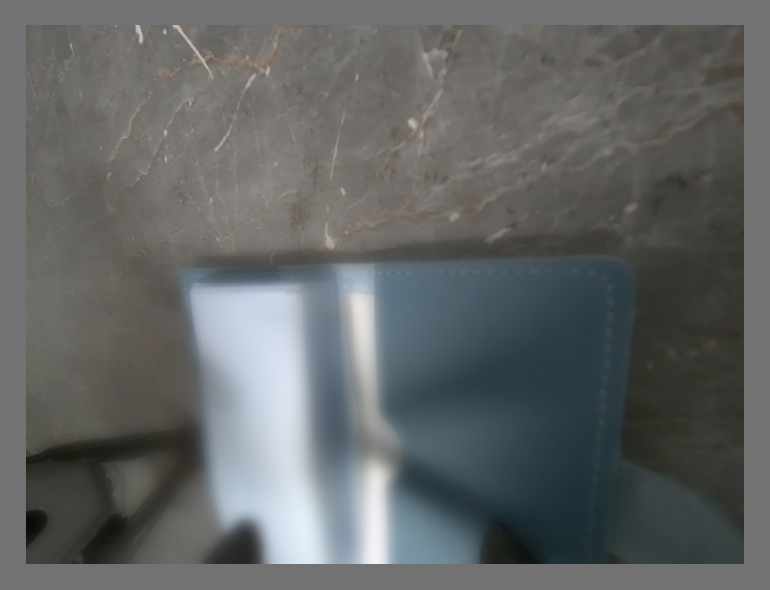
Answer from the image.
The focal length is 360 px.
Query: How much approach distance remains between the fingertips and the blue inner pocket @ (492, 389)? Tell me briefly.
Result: The blue inner pocket @ (492, 389): 1.0 cm.
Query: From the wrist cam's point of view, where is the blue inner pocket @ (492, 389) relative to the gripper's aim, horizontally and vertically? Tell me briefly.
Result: Just 3.0 cm right and 3.8 cm up.
